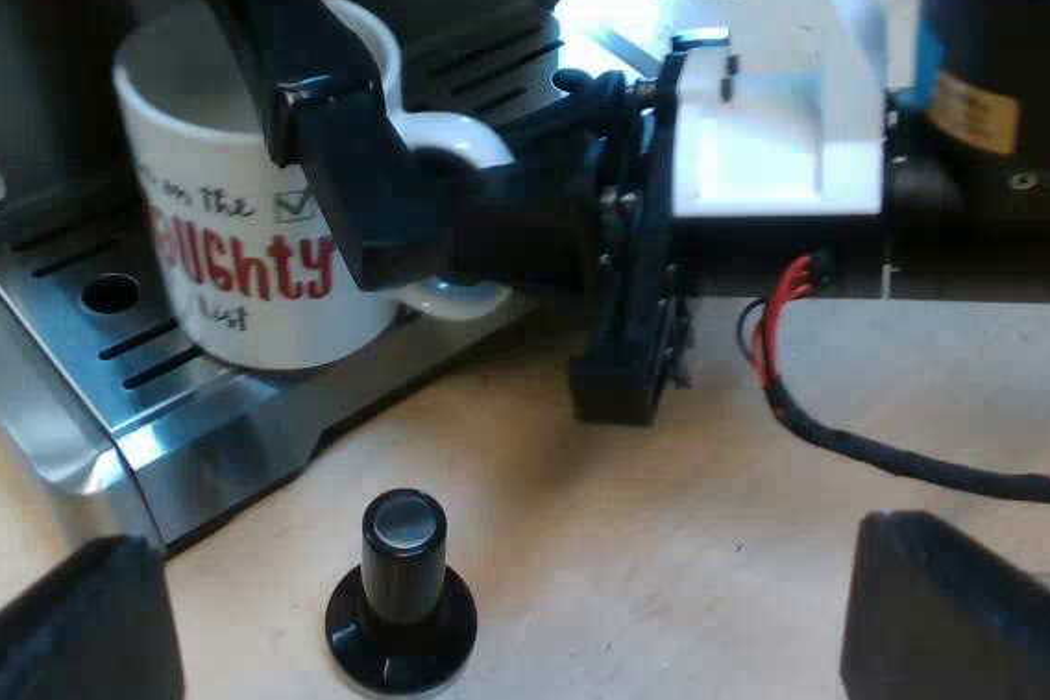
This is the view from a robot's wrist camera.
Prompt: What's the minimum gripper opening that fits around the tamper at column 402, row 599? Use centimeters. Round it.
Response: 5 centimeters

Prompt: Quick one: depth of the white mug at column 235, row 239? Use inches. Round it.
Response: 13 inches

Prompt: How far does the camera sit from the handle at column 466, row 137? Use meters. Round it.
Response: 0.32 meters

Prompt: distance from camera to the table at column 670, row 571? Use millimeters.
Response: 398 millimeters

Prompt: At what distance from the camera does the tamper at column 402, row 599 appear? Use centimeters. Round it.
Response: 34 centimeters

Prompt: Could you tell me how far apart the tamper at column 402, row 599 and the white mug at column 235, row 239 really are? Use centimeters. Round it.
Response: 12 centimeters

